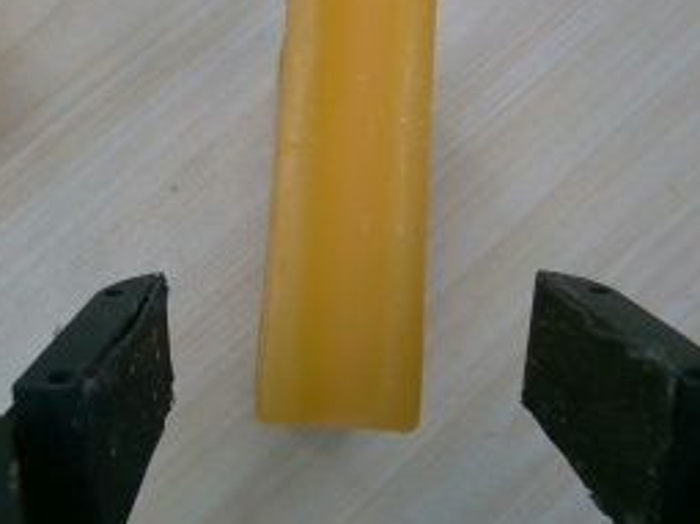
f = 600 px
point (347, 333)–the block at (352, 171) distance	0.030 m.
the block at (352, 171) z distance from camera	0.111 m.
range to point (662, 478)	0.073 m.
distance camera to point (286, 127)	0.115 m.
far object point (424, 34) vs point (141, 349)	Point (424, 34).
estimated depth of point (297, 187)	0.112 m.
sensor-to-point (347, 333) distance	0.108 m.
